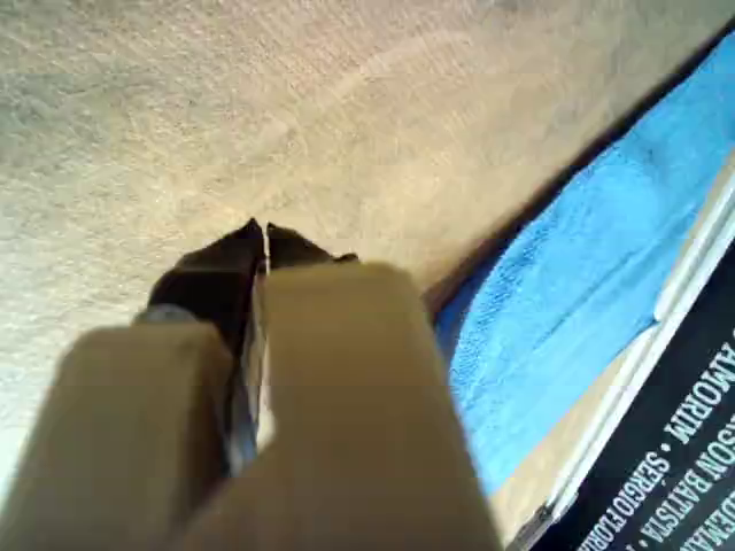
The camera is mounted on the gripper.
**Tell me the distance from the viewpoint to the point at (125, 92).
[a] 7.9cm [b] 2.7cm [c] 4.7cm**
[a] 7.9cm

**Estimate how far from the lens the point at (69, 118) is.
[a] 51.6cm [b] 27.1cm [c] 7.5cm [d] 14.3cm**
[c] 7.5cm

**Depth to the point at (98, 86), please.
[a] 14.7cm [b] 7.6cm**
[b] 7.6cm

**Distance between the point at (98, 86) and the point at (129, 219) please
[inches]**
0.8in

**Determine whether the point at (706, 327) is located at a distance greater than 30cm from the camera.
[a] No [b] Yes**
[b] Yes

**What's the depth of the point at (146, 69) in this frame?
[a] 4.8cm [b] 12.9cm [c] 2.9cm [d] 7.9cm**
[d] 7.9cm

